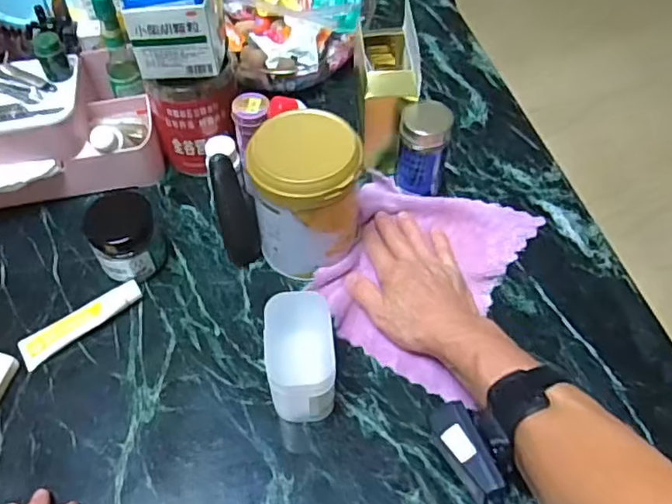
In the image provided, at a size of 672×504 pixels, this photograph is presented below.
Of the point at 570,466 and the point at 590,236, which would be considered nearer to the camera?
the point at 570,466

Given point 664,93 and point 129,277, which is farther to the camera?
point 664,93

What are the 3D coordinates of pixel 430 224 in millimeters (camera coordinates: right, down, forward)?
(98, -29, 636)

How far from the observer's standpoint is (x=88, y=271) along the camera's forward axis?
0.610m

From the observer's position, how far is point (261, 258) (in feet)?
2.026

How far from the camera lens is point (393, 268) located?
0.565 metres

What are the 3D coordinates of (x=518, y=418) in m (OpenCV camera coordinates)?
(0.125, 0.115, 0.429)

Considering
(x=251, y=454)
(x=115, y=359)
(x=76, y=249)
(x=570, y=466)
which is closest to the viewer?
(x=570, y=466)

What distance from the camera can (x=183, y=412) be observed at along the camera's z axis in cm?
52.0

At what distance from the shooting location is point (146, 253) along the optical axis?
0.580m

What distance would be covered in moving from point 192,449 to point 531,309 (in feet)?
1.109

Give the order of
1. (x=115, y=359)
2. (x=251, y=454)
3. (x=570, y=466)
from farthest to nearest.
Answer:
(x=115, y=359)
(x=251, y=454)
(x=570, y=466)

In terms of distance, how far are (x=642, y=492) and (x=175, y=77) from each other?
19.47 inches

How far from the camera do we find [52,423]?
514mm

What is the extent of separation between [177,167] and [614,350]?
0.483 metres

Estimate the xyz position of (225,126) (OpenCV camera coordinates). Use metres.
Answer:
(-0.122, -0.138, 0.641)

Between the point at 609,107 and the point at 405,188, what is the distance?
100.7 centimetres

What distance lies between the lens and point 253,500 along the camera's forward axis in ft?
1.574

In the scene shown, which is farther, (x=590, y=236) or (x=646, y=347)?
(x=590, y=236)

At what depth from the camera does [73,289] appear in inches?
23.48

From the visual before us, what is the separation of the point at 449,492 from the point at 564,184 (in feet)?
1.184

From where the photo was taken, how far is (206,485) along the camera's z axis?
1.595ft

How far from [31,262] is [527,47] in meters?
1.550
